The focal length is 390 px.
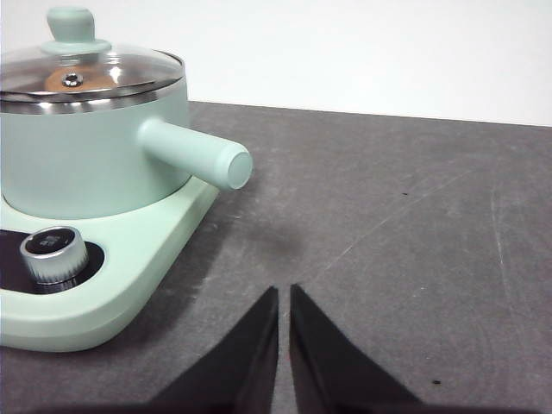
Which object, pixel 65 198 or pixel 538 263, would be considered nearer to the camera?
pixel 65 198

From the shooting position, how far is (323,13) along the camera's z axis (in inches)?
24.86

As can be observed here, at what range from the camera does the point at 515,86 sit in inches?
25.27

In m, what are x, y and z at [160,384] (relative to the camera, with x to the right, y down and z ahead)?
(-0.074, 0.108, 0.237)

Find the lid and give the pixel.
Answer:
[90, 73]

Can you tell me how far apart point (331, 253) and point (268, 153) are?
0.757 feet

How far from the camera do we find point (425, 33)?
622 mm

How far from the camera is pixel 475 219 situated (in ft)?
1.343

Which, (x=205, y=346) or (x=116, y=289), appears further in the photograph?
(x=205, y=346)

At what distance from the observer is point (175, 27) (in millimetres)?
677

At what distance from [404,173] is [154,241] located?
343mm

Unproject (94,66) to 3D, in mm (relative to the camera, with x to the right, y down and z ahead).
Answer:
(-132, -98, 275)

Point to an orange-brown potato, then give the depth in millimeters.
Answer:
[62, 80], 253 millimeters

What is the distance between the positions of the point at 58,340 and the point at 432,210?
35.9 centimetres

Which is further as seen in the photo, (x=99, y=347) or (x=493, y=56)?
(x=493, y=56)

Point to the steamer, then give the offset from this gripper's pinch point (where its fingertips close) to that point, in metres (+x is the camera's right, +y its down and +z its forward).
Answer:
[86, 155], offset (-0.134, -0.064, 0.142)

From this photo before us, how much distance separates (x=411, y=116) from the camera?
695 millimetres

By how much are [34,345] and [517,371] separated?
29.3cm

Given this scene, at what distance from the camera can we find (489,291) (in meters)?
0.315

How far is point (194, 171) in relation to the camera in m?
0.251
